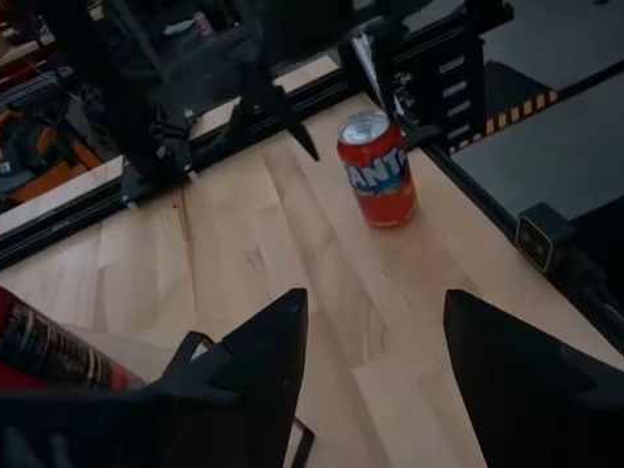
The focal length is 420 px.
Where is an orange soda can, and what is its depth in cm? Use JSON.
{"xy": [377, 169], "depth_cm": 40.4}
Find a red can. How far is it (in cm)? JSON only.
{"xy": [0, 345], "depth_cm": 15.7}
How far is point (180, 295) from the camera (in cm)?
50.6
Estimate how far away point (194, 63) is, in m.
2.864
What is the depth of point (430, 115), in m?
0.747
